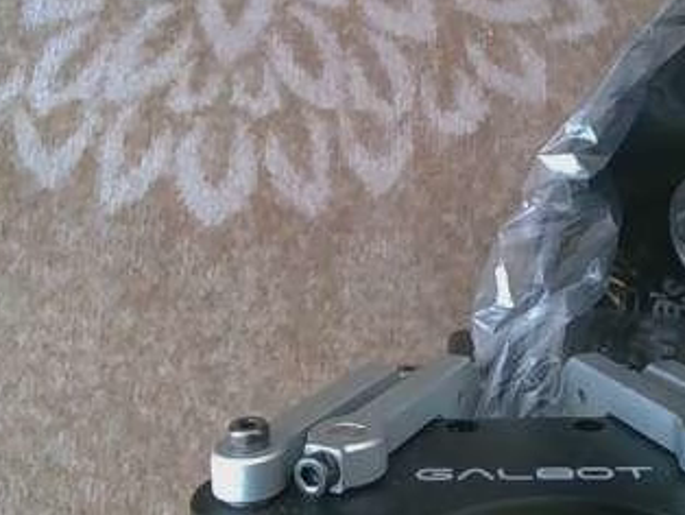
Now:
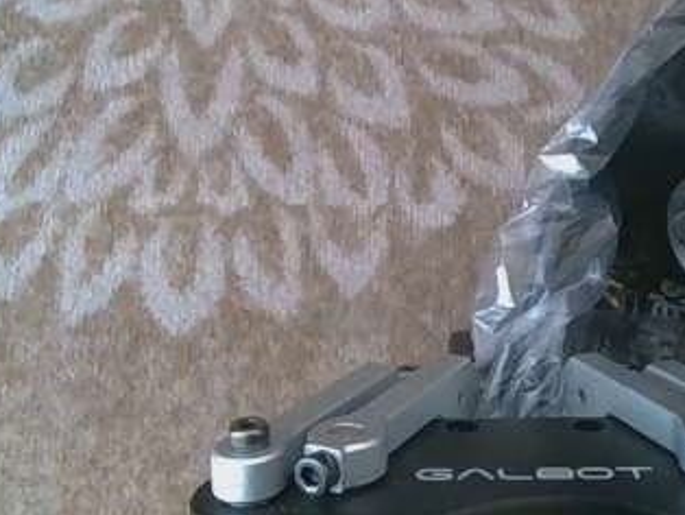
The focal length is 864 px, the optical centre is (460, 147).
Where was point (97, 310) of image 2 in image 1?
[134, 201]
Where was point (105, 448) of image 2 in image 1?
[141, 328]
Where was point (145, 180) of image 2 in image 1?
[180, 81]
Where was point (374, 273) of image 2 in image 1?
[399, 175]
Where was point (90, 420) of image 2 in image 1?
[127, 301]
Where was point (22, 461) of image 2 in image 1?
[63, 337]
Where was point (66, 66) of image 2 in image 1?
out of view
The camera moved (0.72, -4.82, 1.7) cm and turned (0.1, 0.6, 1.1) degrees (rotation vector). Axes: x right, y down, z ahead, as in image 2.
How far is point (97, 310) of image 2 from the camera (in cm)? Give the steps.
Match in image 1: (134, 201)
Lens distortion: small
Corrected for the turn = (134, 201) rotated by (-0.1, -0.6, -1.1) degrees = (125, 209)
Parallax in y = 209 - 310 = -101 px
Pixels from centre = 209 - 147 = 62 px
Depth = (focal length * move down - pixels from centre * move ahead) / parallax = (864 * (-4.82) - 62 * 1.7) / (-101) = (-4164.48 - 105.4) / (-101) = -4269.88 / (-101) = 42.3 cm
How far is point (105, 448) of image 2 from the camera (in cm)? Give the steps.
Match in image 1: (141, 328)
Lens distortion: small
Corrected for the turn = (141, 328) rotated by (-0.1, -0.6, -1.1) degrees = (134, 336)
Parallax in y = 336 - 448 = -112 px
Pixels from centre = 336 - 147 = 189 px
Depth = (focal length * move down - pixels from centre * move ahead) / parallax = (864 * (-4.82) - 189 * 1.7) / (-112) = (-4164.48 - 321.3) / (-112) = -4485.78 / (-112) = 40.1 cm
